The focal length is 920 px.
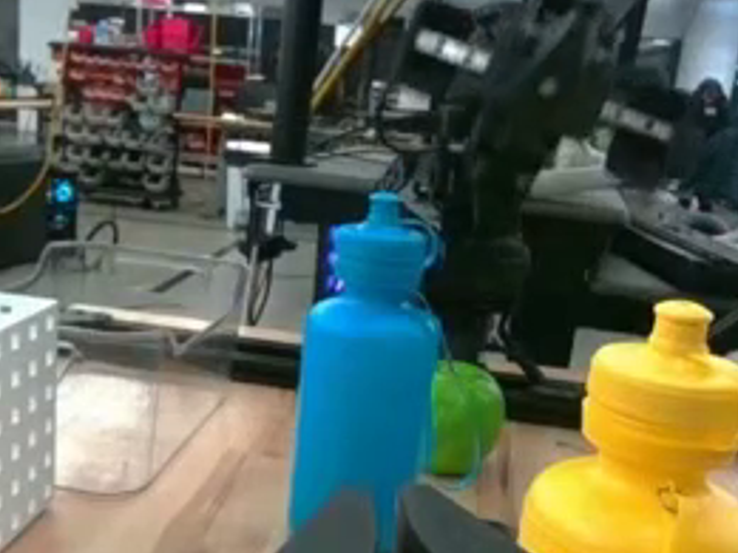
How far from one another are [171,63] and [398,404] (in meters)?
4.887

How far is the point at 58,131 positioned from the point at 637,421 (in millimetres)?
5114

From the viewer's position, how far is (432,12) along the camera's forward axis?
608mm

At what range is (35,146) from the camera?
500.3 cm

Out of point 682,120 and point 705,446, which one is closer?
point 705,446

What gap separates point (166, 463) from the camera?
59.2 centimetres

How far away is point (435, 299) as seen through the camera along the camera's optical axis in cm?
74.5

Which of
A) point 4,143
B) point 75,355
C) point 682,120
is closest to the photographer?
point 682,120

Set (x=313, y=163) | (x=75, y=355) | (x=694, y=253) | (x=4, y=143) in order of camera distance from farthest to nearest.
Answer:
(x=4, y=143)
(x=313, y=163)
(x=694, y=253)
(x=75, y=355)

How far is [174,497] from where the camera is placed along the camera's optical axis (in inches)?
21.51

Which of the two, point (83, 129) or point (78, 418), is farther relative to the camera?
point (83, 129)

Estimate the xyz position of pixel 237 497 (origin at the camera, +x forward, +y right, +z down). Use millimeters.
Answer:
(557, -82, 137)

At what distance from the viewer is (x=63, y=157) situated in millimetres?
5126

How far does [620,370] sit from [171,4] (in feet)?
16.817

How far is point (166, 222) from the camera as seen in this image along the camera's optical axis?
5.261 m

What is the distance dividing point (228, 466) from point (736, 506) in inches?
15.18

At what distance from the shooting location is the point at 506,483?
0.630 m

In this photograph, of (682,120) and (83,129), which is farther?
(83,129)

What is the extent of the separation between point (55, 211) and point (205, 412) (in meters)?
4.431

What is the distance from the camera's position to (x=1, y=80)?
16.010 ft

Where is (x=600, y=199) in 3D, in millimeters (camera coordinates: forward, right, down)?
(1073, 259, -84)

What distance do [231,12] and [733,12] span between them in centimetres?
256.3

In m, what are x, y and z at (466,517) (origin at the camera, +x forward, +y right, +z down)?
(0.094, 0.010, 0.025)
